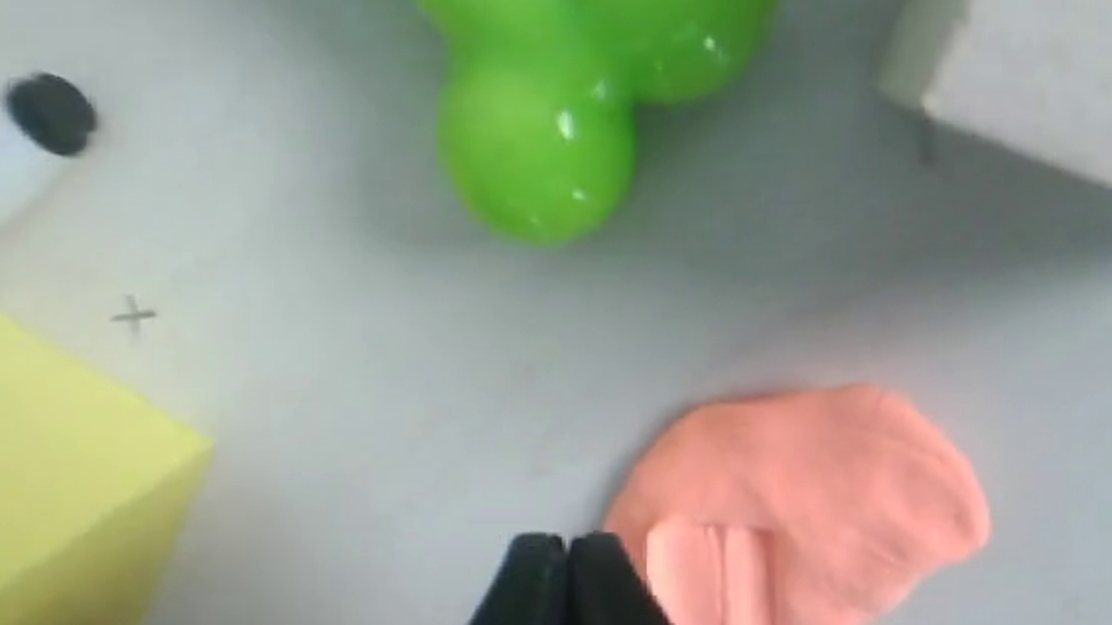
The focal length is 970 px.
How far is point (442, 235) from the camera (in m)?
0.178
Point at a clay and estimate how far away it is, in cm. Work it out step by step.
Pixel: (779, 521)
Endpoints: (711, 404), (877, 615)
Size in the image = √((877 − 711)² + (615 − 404)²) = 268 px
Physical size ≈ 4.5 cm
Distance from the camera = focal length × physical size ÷ size in the image = 970 × 4.5 ÷ 268 = 16.3 cm
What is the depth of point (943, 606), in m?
0.176
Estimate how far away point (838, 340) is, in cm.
16.6
